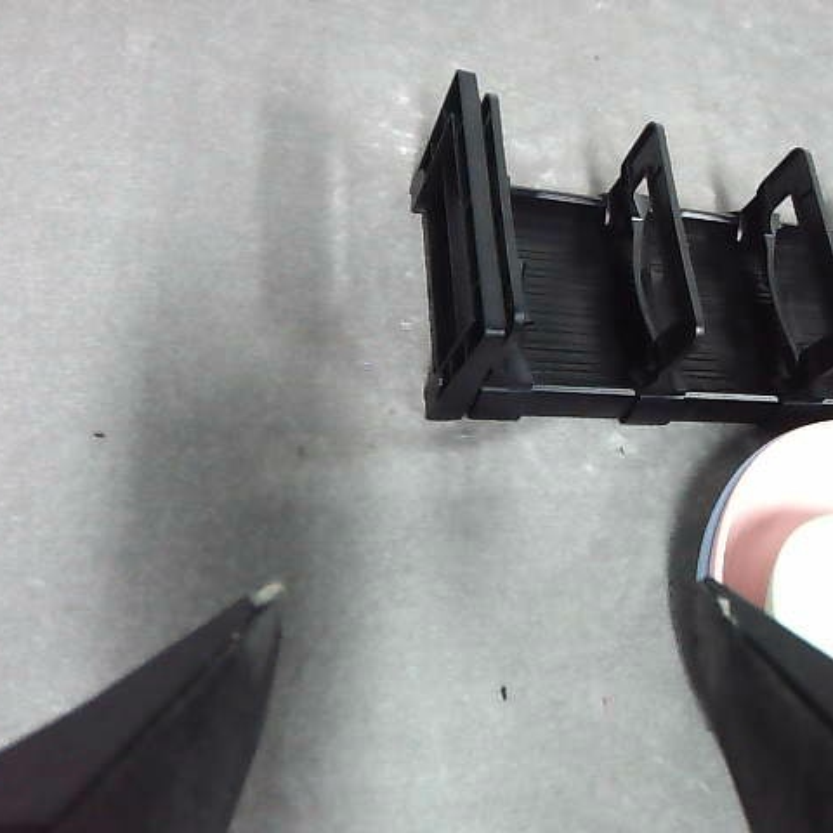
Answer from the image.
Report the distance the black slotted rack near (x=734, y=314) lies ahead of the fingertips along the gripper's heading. About 291 millimeters.
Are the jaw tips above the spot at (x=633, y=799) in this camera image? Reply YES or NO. YES.
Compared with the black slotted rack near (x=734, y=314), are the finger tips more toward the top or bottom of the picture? Bottom.
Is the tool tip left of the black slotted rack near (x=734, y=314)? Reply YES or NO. YES.
